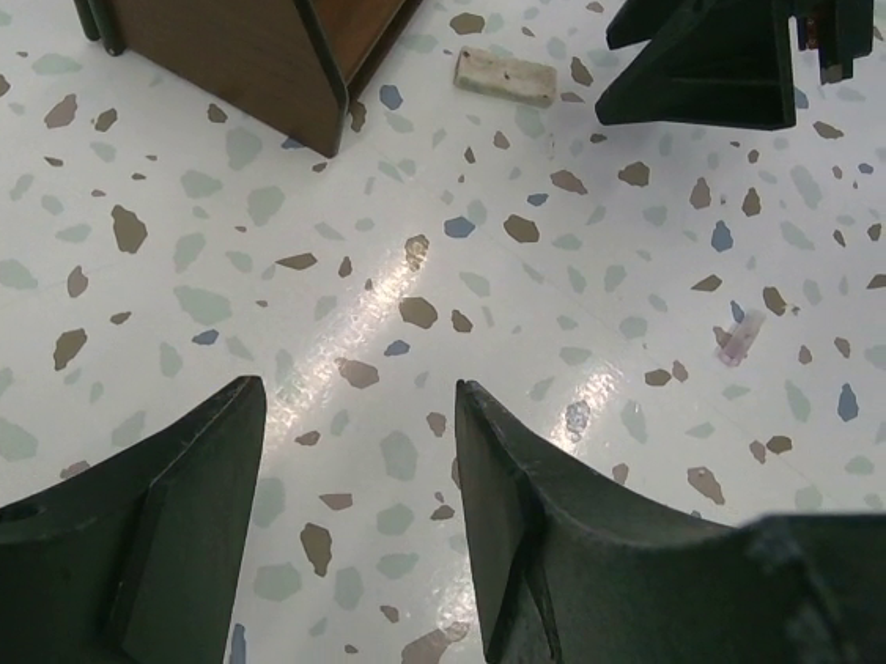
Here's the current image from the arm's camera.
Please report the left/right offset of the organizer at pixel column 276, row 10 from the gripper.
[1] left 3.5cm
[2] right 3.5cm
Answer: [1] left 3.5cm
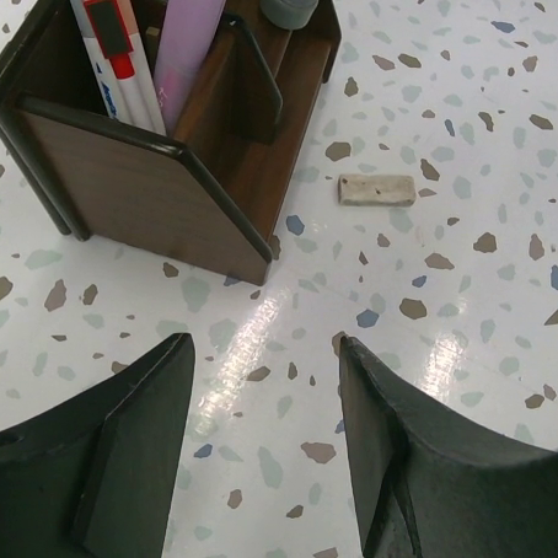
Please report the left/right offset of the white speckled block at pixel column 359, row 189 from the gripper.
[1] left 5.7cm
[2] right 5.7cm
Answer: [2] right 5.7cm
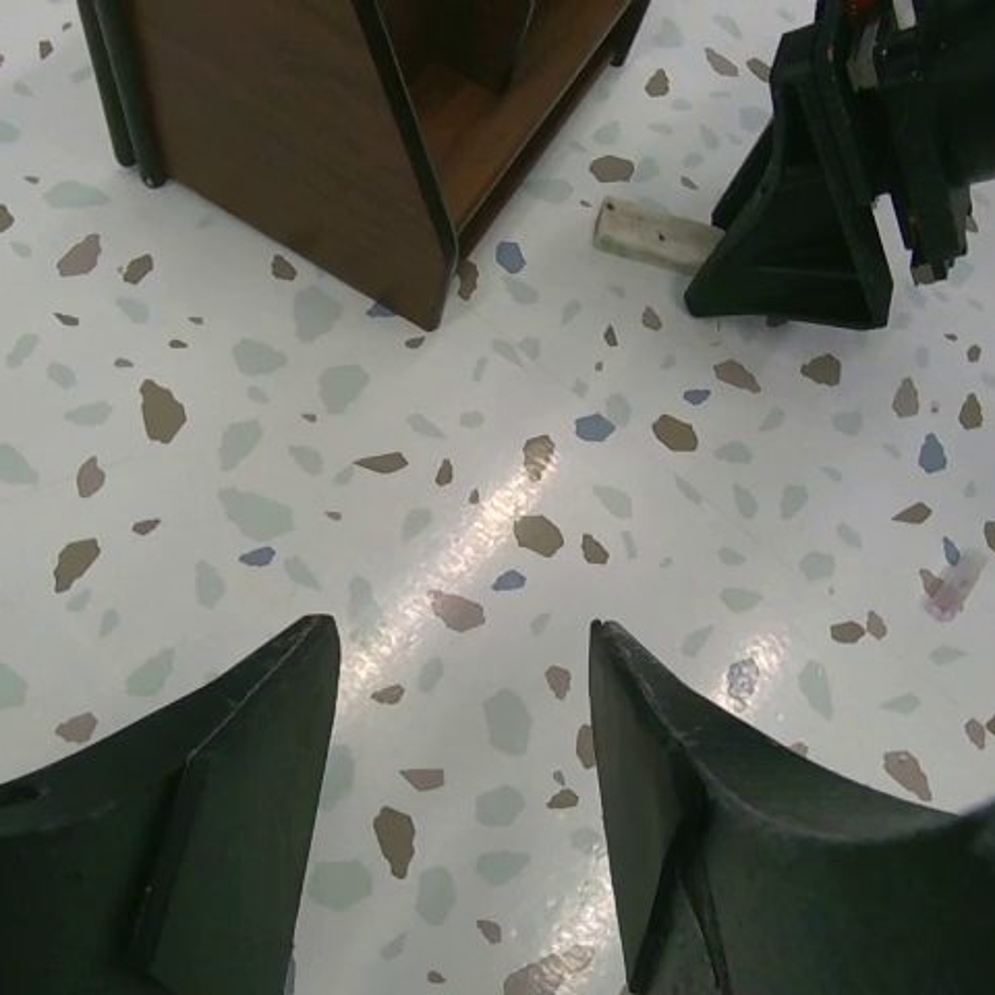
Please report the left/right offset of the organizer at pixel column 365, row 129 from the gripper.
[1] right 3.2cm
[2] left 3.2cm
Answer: [2] left 3.2cm
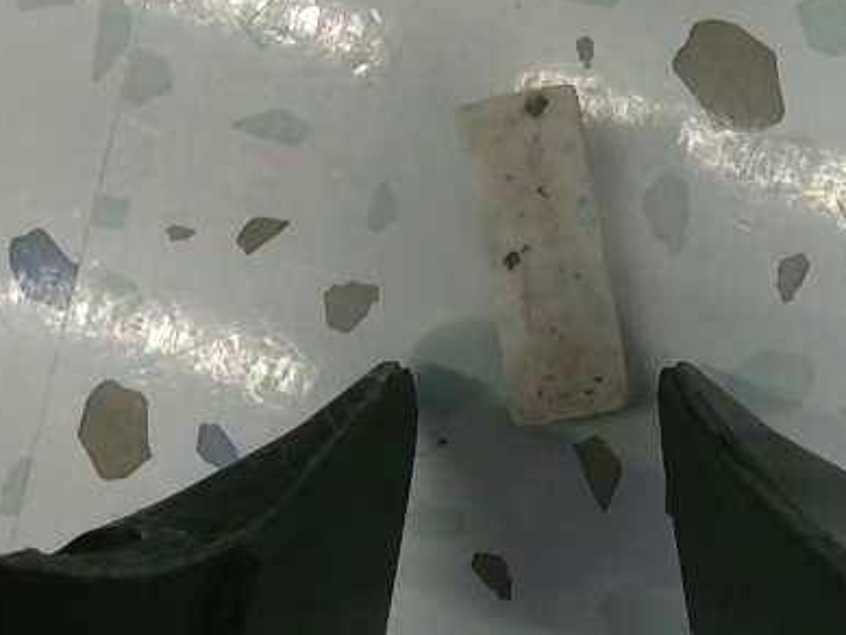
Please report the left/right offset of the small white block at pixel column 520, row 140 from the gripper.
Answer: left 0.2cm
